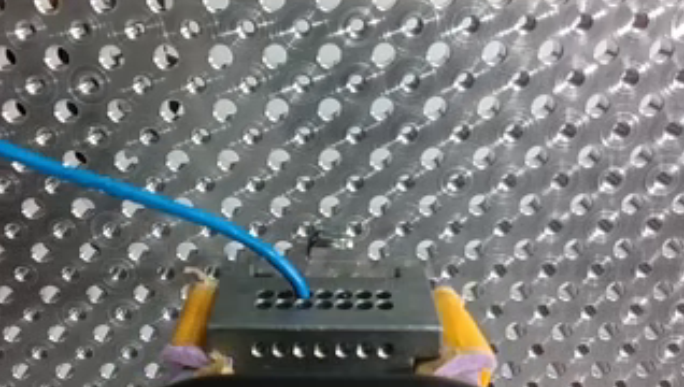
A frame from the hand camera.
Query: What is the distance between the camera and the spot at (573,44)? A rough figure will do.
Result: 240 mm.
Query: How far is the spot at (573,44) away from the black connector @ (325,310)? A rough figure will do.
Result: 165 mm.
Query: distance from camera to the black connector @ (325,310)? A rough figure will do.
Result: 123 mm.
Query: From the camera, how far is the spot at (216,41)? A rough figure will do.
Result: 236 mm.
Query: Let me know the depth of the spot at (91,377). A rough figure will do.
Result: 289 mm.
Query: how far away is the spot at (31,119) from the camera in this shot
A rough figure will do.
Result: 245 mm.
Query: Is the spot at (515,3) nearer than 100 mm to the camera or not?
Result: No.
